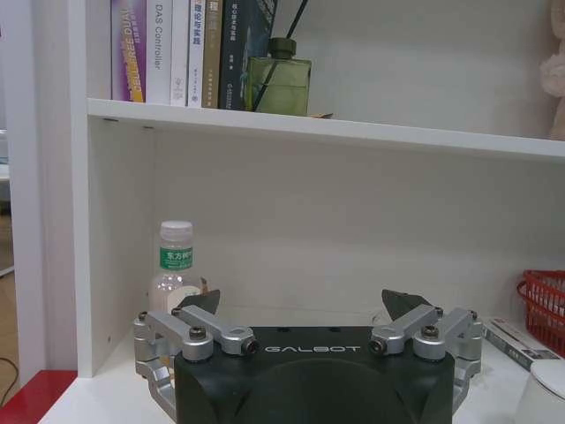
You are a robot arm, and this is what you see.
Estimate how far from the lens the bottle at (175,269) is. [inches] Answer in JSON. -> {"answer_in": 17.4}
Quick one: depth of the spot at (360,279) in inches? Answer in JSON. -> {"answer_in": 27.3}
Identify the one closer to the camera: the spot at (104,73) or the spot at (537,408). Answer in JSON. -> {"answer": "spot at (537,408)"}
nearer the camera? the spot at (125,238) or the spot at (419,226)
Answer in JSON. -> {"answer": "spot at (125,238)"}
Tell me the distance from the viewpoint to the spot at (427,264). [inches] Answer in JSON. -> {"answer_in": 27.3}
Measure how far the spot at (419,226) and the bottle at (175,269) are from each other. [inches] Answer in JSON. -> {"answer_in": 18.5}
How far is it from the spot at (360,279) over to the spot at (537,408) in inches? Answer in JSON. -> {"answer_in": 14.2}
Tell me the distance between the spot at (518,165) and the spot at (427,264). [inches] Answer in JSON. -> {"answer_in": 10.1}
